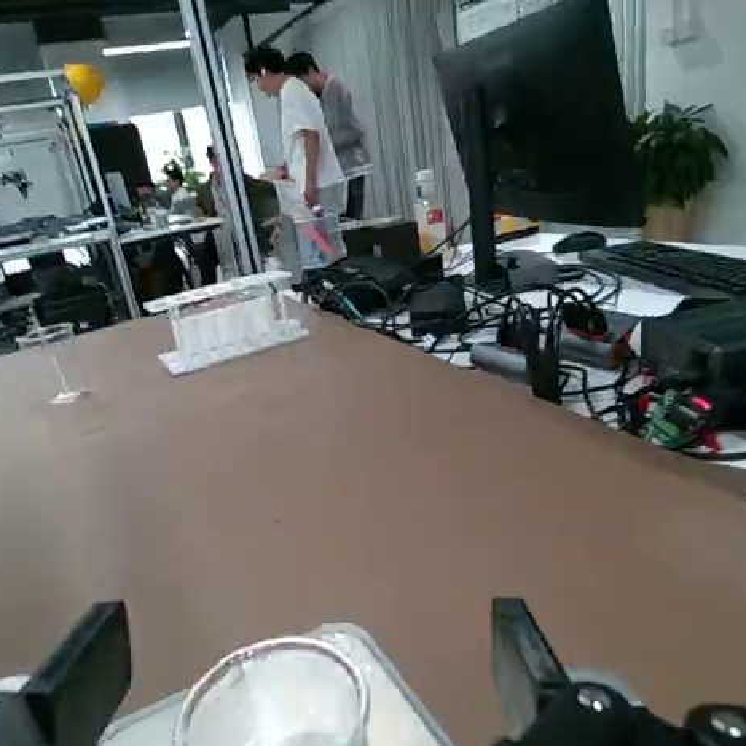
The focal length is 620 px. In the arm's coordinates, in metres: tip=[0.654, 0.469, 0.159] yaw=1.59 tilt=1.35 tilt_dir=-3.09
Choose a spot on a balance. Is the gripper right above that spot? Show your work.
Balance: pixel (389, 686)
Spot straight below the gripper: below the image
Gap right in the image ≈ 0.008 m
Gap up in the image ≈ 0.085 m
Image right, in the arm's axes = (cos(yaw), sin(yaw)) = (cos(1.59), sin(1.59)) = (-0.019, 1.000)
Image up, in the arm's axes = (-sin(yaw), cos(yaw)) = (-1.000, -0.019)
Move = gap right × image right + gap up × image up = 0.008 × (-0.019, 1.000) + 0.085 × (-1.000, -0.019) = (-0.085, 0.006) m
Goal = tip + move = (0.654, 0.469) + (-0.085, 0.006) = (0.569, 0.475) m
Distance to move = √((-0.085)² + 0.006²) = 0.085 m
Lined up (within 0.02 m)? 0.085 ≥ 0.02, so no
